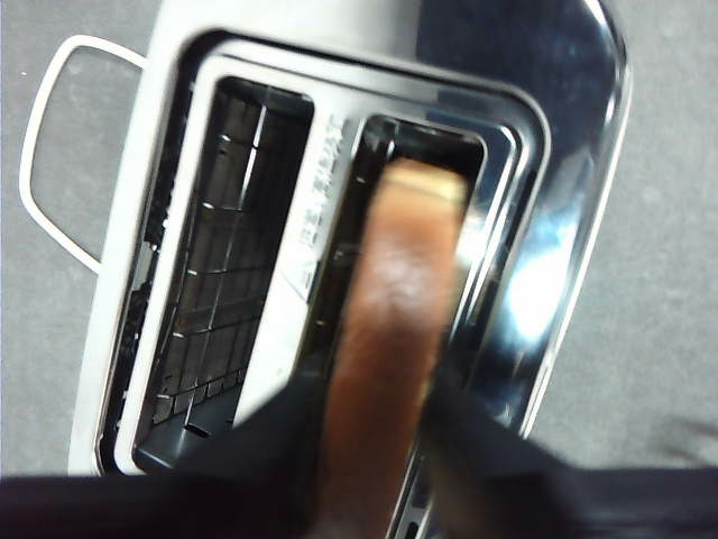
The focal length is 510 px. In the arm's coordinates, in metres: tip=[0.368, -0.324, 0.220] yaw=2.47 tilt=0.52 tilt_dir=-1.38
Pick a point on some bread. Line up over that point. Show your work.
Bread: at (387, 338)
Spot straight below the gripper: (395, 358)
Offset right in the image ~ 0.018 m
Offset up in the image ~ 0.014 m
Image right, in the arm's axes = (cos(yaw), sin(yaw)) = (cos(2.47), sin(2.47)) = (-0.783, 0.622)
Image up, in the arm's axes = (-sin(yaw), cos(yaw)) = (-0.622, -0.783)
Move = offset right * image right + offset up * image up = 0.018 * (-0.783, 0.622) + 0.014 * (-0.622, -0.783) = (-0.023, 0.000) m
Target = tip + move = (0.368, -0.324) + (-0.023, 0.000) = (0.345, -0.324) m
Distance to move = sqrt((-0.023)**2 + 0.000**2) = 0.023 m
Already lined up (within 0.02 m)? 0.023 >= 0.02, so no
